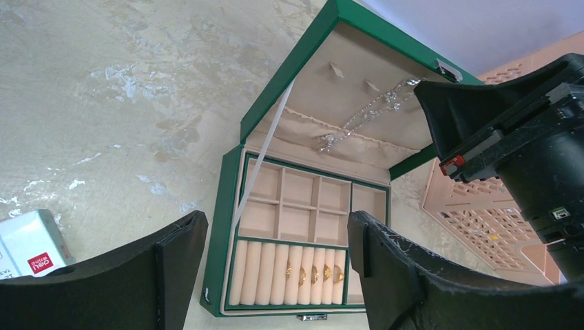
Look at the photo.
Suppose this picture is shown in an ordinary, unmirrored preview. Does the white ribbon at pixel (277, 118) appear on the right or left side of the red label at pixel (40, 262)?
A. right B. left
A
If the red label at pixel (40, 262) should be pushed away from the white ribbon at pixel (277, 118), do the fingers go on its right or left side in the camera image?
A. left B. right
B
